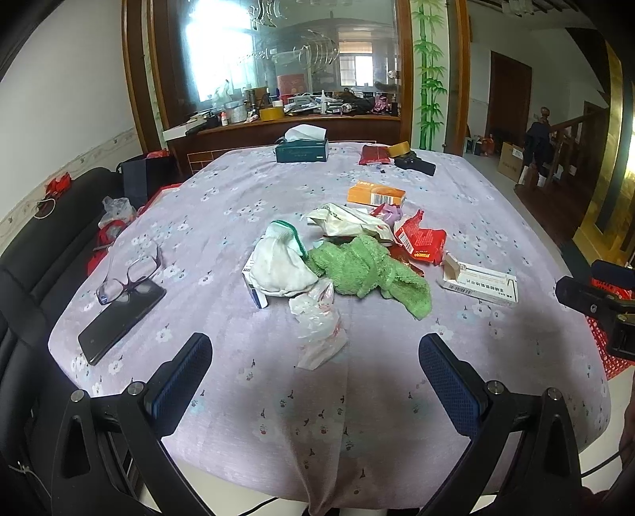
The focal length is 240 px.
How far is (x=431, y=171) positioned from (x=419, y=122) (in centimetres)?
60.5

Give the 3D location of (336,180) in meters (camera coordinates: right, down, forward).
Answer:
(0.048, -0.194, 0.543)

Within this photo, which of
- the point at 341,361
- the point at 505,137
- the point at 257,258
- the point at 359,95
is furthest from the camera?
the point at 505,137

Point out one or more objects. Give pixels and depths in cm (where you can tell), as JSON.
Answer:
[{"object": "red pouch", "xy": [373, 155], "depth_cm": 63.2}, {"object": "orange box", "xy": [375, 195], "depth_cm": 42.8}, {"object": "flattened white medicine box", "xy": [480, 282], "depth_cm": 26.0}, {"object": "green cloth", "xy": [367, 272], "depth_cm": 24.7}, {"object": "clear plastic bag", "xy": [320, 322]}, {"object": "black sofa", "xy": [44, 246]}]

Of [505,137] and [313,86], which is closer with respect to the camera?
[313,86]

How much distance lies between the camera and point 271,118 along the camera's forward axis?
89.5cm

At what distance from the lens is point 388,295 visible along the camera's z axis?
0.268m

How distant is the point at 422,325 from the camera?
9.54 inches

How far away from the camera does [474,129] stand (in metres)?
3.283

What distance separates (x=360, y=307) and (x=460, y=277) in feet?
0.444

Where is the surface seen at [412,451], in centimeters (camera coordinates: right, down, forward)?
(7.7, 15.0, 14.2)

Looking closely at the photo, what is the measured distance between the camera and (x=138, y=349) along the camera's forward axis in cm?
22.9

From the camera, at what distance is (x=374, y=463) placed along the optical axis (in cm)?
13.9

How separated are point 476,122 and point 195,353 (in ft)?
16.547

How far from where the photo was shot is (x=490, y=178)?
2492 millimetres

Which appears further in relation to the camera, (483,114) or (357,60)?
(483,114)

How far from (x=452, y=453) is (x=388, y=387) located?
0.089 m

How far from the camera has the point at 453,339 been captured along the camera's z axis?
0.223m
